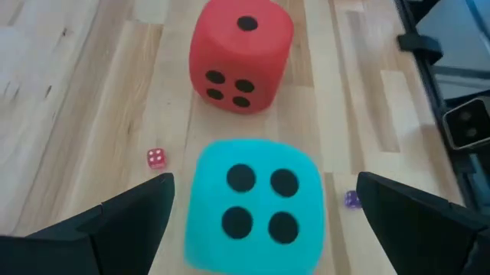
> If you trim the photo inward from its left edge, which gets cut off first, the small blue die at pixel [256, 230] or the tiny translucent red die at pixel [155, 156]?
The tiny translucent red die
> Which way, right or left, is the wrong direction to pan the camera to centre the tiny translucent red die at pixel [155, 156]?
Right
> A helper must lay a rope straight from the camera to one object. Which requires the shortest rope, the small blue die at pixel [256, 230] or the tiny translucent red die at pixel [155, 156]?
The small blue die
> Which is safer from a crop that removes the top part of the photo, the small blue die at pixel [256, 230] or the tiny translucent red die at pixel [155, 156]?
The small blue die
